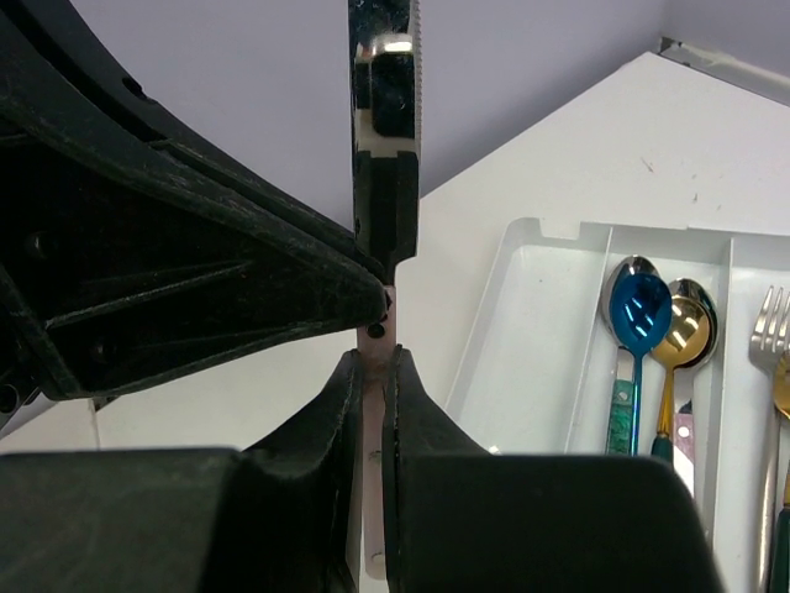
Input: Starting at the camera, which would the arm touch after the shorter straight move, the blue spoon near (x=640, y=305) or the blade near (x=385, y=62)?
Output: the blade
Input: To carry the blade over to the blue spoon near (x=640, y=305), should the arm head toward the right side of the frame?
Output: yes
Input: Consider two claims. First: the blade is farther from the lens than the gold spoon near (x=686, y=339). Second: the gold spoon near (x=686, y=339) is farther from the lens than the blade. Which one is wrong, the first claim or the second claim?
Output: the first claim
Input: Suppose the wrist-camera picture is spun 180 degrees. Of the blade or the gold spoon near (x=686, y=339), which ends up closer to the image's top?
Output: the gold spoon
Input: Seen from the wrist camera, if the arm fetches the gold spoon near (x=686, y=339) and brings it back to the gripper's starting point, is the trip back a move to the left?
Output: yes
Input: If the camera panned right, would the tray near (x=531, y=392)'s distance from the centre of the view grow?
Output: no
